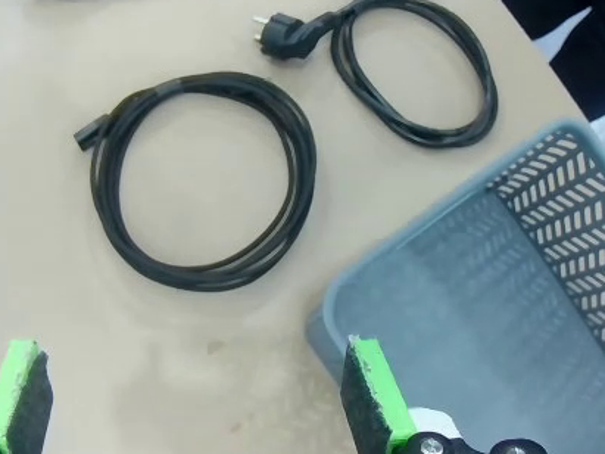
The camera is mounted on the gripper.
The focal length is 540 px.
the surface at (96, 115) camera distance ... 43cm
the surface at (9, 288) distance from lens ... 39cm
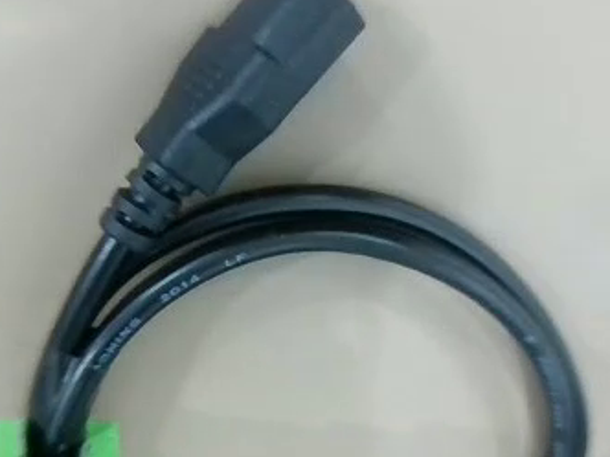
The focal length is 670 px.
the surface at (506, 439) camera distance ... 16cm
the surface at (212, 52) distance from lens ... 12cm
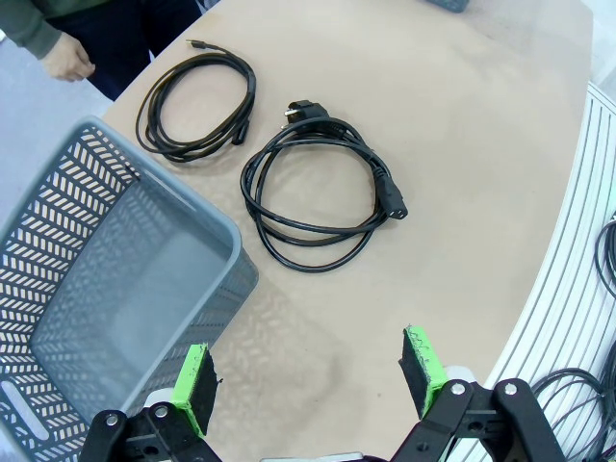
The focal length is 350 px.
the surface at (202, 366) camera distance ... 12cm
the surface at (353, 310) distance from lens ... 34cm
